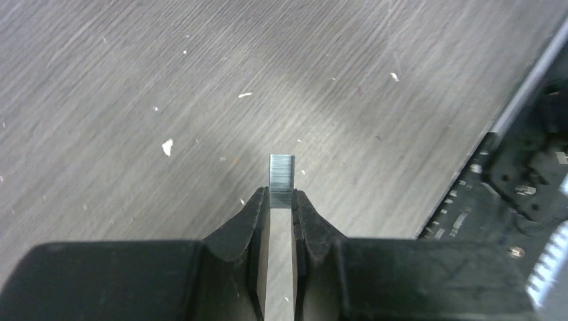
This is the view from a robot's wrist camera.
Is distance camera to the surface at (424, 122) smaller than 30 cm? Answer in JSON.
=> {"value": true}
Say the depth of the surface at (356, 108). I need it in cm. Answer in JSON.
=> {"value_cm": 22.7}
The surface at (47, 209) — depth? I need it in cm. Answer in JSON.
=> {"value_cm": 17.8}
